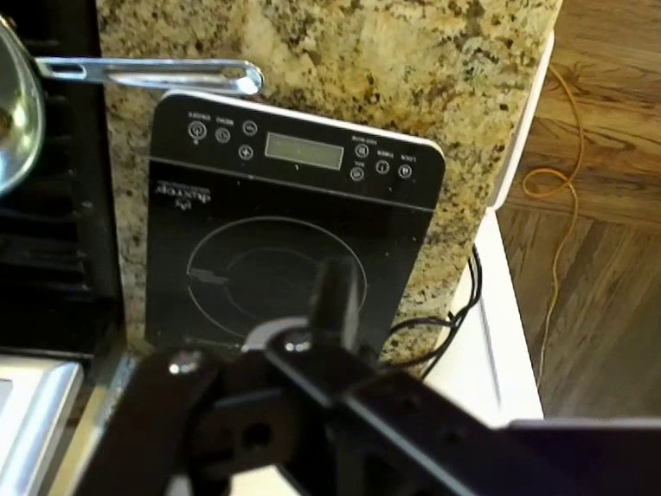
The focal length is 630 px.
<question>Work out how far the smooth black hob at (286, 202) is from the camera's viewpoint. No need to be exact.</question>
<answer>68 centimetres.</answer>
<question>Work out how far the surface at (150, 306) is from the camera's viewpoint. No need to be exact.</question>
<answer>79 centimetres.</answer>
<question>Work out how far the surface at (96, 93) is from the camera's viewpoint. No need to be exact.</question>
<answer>66 centimetres.</answer>
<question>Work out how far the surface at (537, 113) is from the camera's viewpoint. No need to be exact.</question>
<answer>169 centimetres.</answer>
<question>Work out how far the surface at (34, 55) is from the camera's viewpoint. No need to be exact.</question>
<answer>62 centimetres.</answer>
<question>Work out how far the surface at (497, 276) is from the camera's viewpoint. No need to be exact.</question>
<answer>120 centimetres.</answer>
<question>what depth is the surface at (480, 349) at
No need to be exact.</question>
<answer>106 centimetres.</answer>
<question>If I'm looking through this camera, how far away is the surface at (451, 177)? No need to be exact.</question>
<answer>72 centimetres.</answer>
